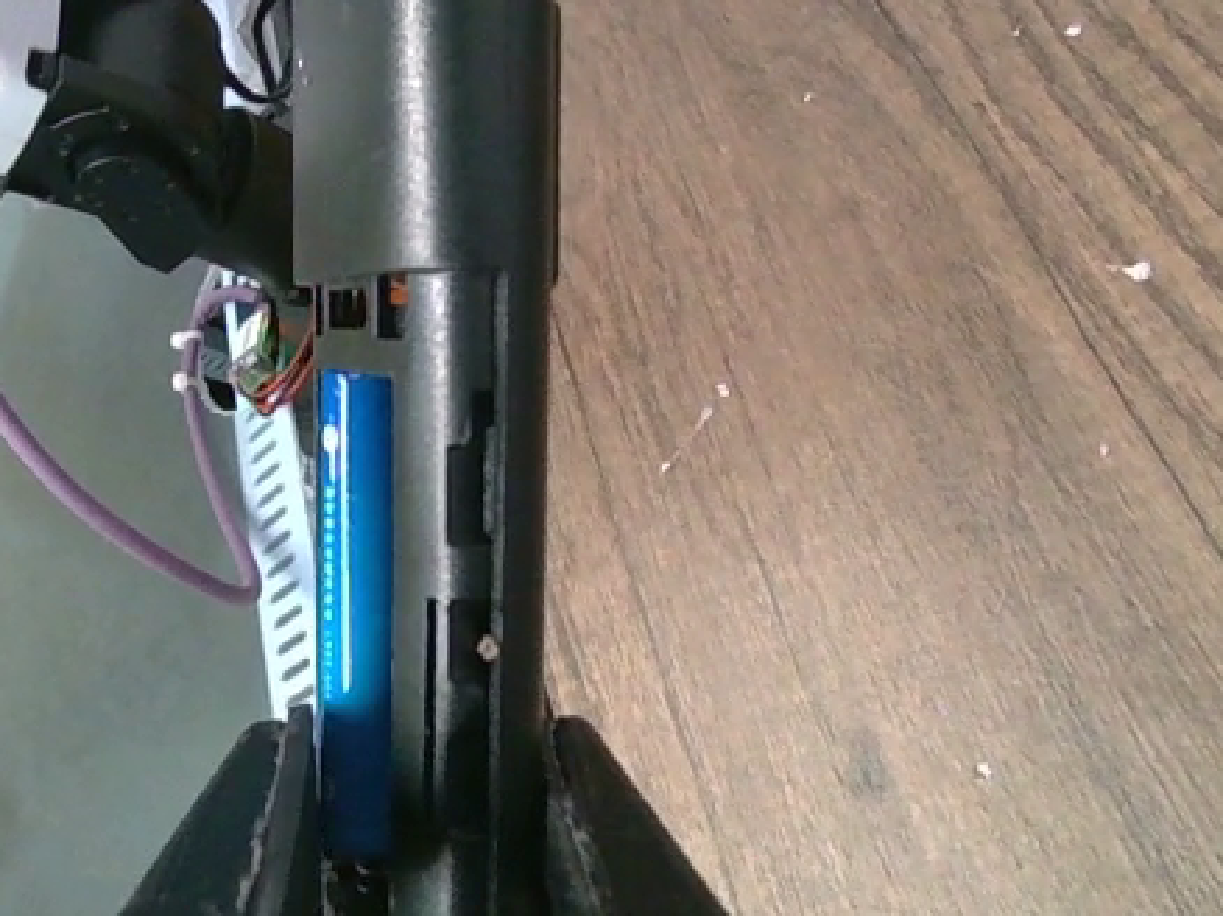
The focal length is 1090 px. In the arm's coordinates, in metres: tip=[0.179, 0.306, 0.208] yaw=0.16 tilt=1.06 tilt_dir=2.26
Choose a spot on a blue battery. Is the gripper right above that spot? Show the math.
Blue battery: at (356, 571)
Going straight down, the gripper lands at: (470, 784)
Gap right in the picture ≈ 0.005 m (measured parallel to the ground, though from here the point appears left of the landing spot)
Gap up in the picture ≈ 0.014 m
Picture right, in the arm's axes = (cos(yaw), sin(yaw)) = (cos(0.16), sin(0.16)) = (0.987, 0.159)
Picture up, in the arm's axes = (-sin(yaw), cos(yaw)) = (-0.159, 0.987)
Move = gap right × picture right + gap up × picture up = 0.005 × (0.987, 0.159) + 0.014 × (-0.159, 0.987) = (0.003, 0.015) m
Goal = tip + move = (0.179, 0.306) + (0.003, 0.015) = (0.182, 0.321) m
Distance to move = √(0.003² + 0.015²) = 0.015 m
Lined up (within 0.02 m)? 0.015 < 0.02, so yes
